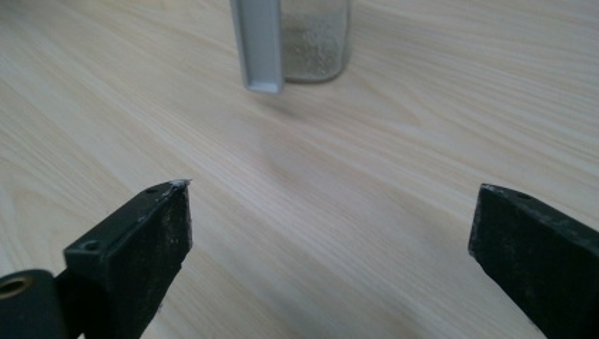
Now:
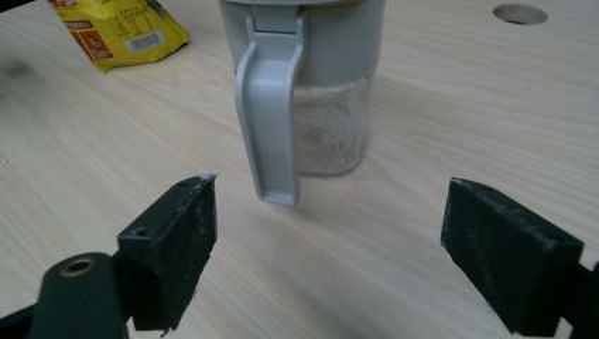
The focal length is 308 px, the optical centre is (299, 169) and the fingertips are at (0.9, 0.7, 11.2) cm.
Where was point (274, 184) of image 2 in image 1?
[260, 74]
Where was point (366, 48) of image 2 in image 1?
out of view
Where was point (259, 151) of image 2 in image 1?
[247, 40]
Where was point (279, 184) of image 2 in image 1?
[264, 75]
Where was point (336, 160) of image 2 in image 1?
[319, 65]
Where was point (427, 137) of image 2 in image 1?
[405, 56]
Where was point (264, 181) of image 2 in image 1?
[251, 71]
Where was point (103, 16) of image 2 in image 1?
out of view
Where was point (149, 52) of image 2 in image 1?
out of view
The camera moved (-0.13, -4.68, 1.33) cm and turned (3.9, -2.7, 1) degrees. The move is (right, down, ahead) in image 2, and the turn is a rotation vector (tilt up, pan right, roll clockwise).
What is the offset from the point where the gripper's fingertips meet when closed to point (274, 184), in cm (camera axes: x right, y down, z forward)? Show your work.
In image 1: (260, 74)
Lens distortion: small
Corrected for the turn = (260, 74) rotated by (-3.9, 2.7, -1) degrees = (274, 97)
Parallax in y = 97 - 184 = -87 px
Pixels from centre = 97 - 169 = -72 px
Depth = (focal length * move down - pixels from centre * move ahead) / parallax = (308 * (-4.68) - (-72) * 1.33) / (-87) = (-1441.44 - (-95.76)) / (-87) = -1345.68 / (-87) = 15.5 cm
Right of the camera = (x - centre x) * depth / focal length = (274 - 299) * 15.5 / 308 = -1.3 cm
Down from the camera = (y - centre y) * depth / focal length = (184 - 169) * 15.5 / 308 = 0.8 cm
From the fingertips = (right, down, depth) - fingertips = (-1.3, 0.8, 15.5) - (0.9, 0.7, 11.2) = (-2.2, 0.1, 4.3) cm
Is that point where the fingertips would close? no
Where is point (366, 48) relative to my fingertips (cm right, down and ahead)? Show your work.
In image 1: out of view, so can't triangulate
Depth ≈ 13.4 cm
Right of the camera = (x - centre x) * depth / focal length = (366 - 299) * 13.4 / 308 = 2.9 cm
Down from the camera = (y - centre y) * depth / focal length = (48 - 169) * 13.4 / 308 = -5.3 cm
From the fingertips = (right, down, depth) - fingertips = (2.9, -5.3, 13.4) - (0.9, 0.7, 11.2) = (2.0, -6.0, 2.2) cm
Is that point where the fingertips would close? no
